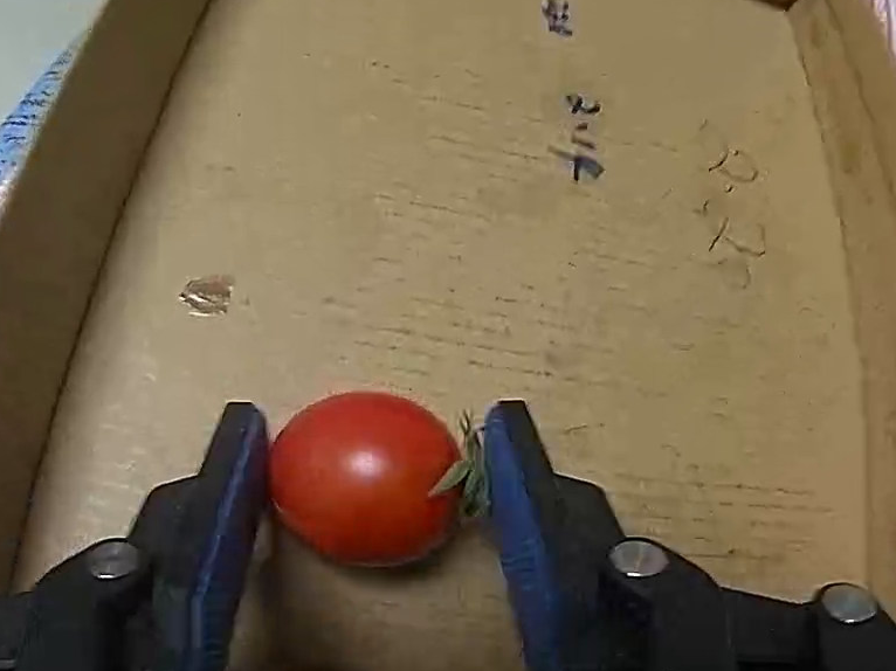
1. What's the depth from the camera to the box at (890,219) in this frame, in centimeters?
around 16 cm
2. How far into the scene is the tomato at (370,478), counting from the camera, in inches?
around 4 in
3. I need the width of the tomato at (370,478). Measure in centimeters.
around 3 cm
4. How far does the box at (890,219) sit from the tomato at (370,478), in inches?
around 6 in
